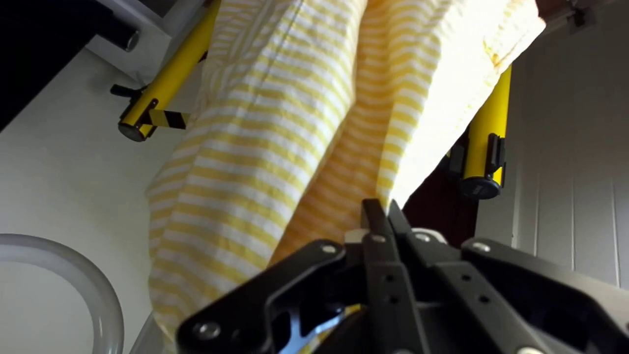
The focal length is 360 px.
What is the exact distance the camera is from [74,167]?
134.2 cm

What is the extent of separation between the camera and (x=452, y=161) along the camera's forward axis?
68.0cm

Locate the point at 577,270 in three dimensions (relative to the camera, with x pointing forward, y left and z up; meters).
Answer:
(0.886, -0.638, -0.223)

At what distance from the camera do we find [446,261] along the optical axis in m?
0.108

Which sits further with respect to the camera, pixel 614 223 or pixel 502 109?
pixel 614 223

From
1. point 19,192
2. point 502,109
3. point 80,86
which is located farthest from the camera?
point 80,86

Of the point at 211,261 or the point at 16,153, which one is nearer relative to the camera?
the point at 211,261

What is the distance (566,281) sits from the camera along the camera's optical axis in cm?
10.2

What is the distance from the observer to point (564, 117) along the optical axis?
111.2cm

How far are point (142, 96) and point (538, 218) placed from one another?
3.708ft

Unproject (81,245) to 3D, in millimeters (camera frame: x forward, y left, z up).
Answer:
(1310, 856, -240)

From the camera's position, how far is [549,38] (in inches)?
51.53

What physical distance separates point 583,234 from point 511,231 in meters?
0.180

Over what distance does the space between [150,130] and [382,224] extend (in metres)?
0.906

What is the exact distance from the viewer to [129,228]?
1.415 meters

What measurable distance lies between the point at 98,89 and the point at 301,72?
5.133ft

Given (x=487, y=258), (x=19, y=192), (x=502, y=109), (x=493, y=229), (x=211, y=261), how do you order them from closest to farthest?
(x=487, y=258), (x=211, y=261), (x=502, y=109), (x=493, y=229), (x=19, y=192)

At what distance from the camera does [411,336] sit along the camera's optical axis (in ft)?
0.243

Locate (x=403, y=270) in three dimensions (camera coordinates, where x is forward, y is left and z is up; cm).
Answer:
(10.1, -2.4, -2.6)

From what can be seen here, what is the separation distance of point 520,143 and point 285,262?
1280 millimetres

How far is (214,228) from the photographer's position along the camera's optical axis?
0.464 feet

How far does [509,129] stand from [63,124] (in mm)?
1618

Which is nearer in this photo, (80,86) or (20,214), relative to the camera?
(20,214)
